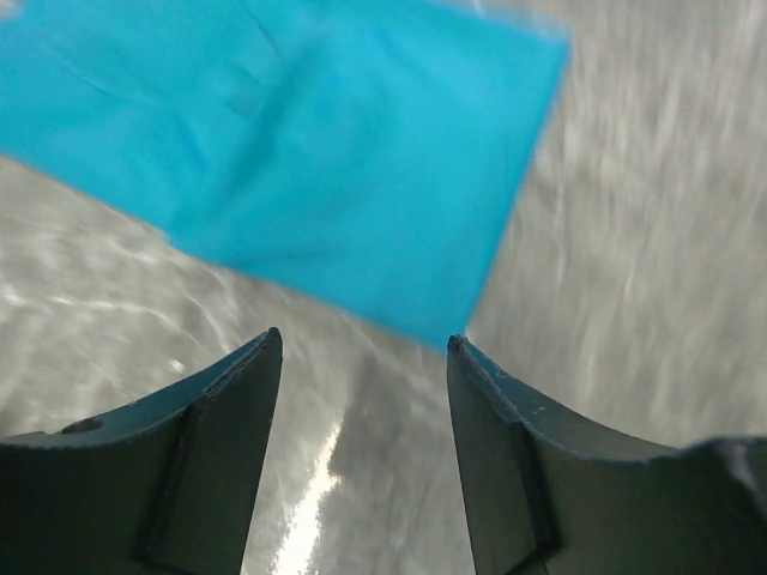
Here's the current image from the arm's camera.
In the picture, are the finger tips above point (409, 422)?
yes
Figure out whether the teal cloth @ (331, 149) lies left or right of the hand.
left
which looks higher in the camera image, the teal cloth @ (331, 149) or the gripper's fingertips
the teal cloth @ (331, 149)
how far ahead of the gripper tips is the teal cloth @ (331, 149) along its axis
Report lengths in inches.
6.9
